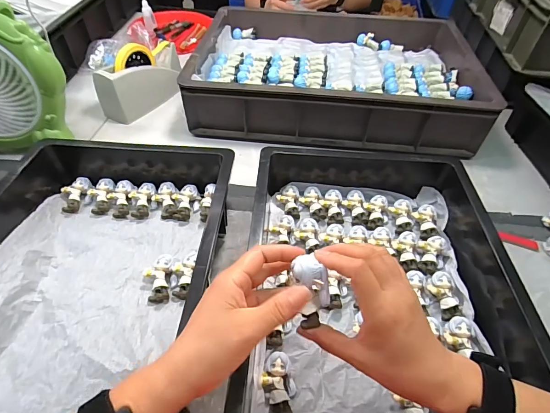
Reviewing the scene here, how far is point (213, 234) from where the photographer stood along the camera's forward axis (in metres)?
0.396

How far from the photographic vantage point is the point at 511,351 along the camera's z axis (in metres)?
0.387

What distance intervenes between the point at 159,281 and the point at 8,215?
0.299 m

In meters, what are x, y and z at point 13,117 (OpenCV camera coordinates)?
(-0.462, -0.156, 0.587)

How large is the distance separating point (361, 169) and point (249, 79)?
29.1cm

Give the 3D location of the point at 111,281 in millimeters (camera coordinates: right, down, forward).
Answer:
(-210, 97, 429)

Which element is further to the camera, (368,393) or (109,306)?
(109,306)

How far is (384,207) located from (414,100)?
197 mm

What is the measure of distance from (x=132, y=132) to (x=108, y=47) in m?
0.303

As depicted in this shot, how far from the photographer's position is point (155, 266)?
0.438 meters

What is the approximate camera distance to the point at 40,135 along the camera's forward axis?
57.6 cm

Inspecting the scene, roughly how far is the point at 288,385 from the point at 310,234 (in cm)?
19.8

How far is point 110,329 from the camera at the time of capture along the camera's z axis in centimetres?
38.5

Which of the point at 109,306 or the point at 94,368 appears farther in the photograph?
the point at 109,306

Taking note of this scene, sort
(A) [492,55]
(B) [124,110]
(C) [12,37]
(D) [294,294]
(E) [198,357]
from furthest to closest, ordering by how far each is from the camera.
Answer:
1. (A) [492,55]
2. (B) [124,110]
3. (C) [12,37]
4. (D) [294,294]
5. (E) [198,357]

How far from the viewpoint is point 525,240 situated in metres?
0.503

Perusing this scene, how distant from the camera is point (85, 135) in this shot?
662mm

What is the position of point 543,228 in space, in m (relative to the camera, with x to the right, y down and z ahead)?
(0.416, 0.034, 0.514)

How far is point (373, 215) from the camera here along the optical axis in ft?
1.697

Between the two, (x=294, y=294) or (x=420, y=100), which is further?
(x=420, y=100)

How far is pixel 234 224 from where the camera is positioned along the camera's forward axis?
0.525 meters

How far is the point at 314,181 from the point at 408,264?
195 millimetres

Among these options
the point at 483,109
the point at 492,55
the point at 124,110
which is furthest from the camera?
the point at 492,55
